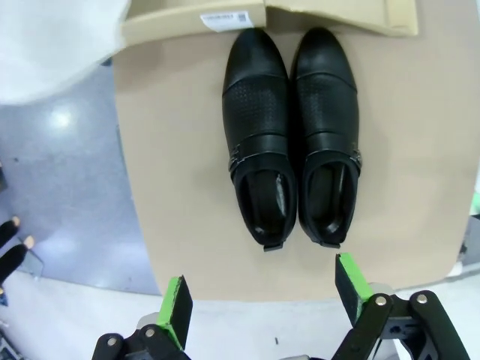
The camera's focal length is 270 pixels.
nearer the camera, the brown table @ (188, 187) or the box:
the box
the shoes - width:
3.3 inches
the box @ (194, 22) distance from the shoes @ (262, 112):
5.3 inches
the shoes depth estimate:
11.7 inches
